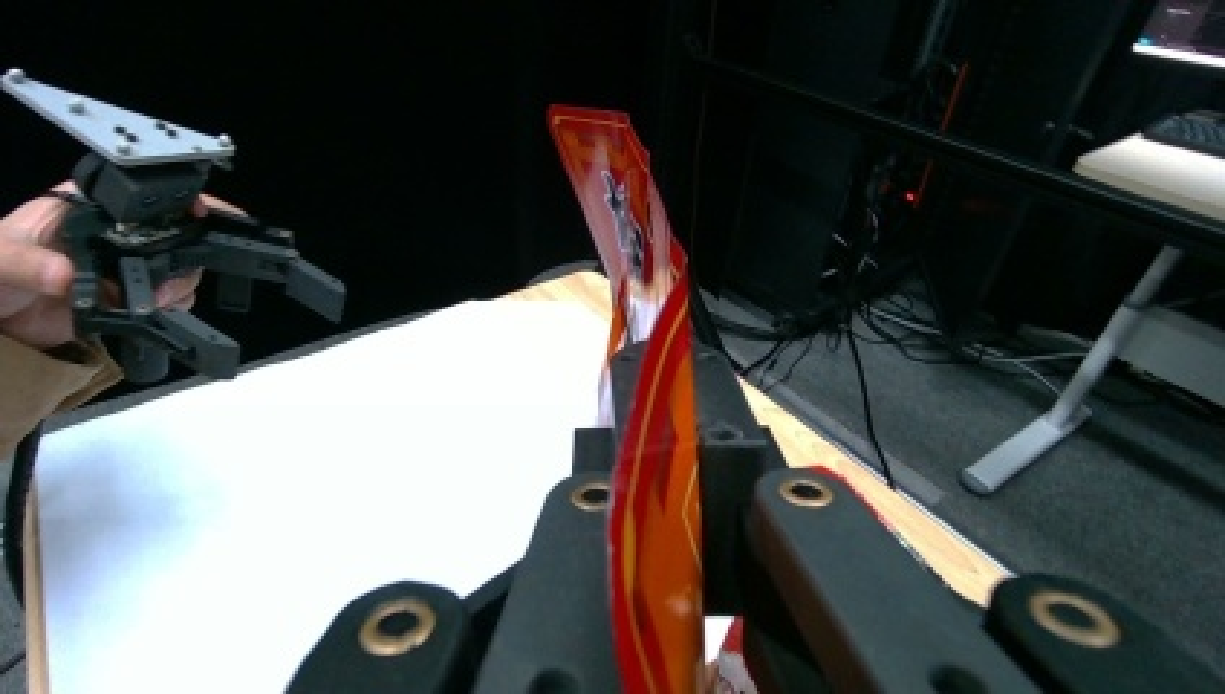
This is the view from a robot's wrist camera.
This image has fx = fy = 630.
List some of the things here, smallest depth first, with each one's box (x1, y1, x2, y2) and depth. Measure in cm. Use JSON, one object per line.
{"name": "white paper sheet", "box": [35, 301, 607, 694], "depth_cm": 44.7}
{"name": "white desk", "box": [962, 136, 1225, 494], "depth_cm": 136.9}

